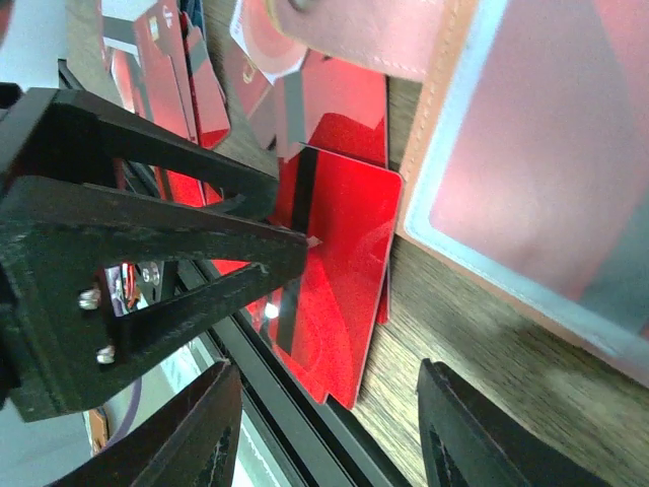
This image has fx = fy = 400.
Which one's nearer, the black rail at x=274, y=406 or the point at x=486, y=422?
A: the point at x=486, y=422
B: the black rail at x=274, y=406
A
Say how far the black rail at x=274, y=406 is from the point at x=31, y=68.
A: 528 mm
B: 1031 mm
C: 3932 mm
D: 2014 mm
A
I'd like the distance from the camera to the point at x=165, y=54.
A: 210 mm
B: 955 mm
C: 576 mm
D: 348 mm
A
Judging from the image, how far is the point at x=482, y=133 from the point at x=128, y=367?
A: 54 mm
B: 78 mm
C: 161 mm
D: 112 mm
D
